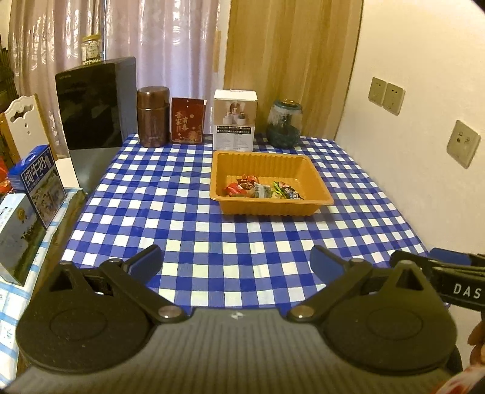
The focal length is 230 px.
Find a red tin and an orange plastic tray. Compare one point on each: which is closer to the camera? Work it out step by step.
Red tin: pixel (188, 121), depth ≈ 71.6 cm
Orange plastic tray: pixel (303, 169), depth ≈ 62.8 cm
Depths: 62.8 < 71.6
Closer: orange plastic tray
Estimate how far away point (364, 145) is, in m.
0.746
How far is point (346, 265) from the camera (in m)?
0.095
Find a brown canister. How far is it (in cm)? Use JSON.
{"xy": [152, 116], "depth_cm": 67.1}
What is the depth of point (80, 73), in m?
0.672
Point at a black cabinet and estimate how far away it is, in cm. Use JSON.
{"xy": [90, 106], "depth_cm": 77.2}
